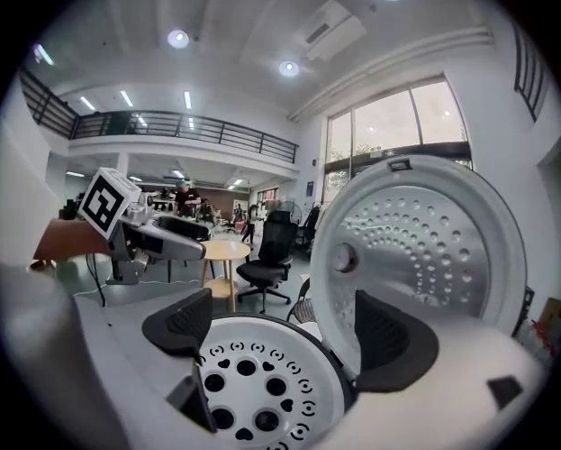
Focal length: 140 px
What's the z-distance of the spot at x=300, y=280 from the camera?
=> Roughly 2.83 metres.
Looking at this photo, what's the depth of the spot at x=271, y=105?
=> Roughly 4.75 metres.
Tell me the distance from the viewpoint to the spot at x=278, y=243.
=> Roughly 2.07 metres.
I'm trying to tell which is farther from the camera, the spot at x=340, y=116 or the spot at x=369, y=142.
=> The spot at x=340, y=116.
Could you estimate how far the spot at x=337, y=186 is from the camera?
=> Roughly 4.37 metres.
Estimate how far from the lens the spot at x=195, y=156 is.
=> Roughly 3.69 metres.
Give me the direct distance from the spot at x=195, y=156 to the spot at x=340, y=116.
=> Roughly 5.23 metres.
